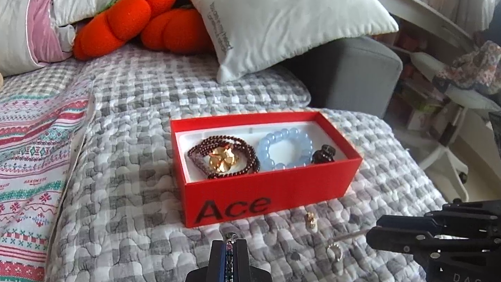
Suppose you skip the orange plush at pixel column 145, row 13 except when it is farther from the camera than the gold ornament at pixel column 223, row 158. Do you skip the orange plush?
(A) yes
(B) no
(B)
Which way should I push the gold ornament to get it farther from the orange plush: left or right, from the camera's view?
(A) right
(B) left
(A)
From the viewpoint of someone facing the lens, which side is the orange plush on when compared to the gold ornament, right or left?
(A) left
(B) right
(B)
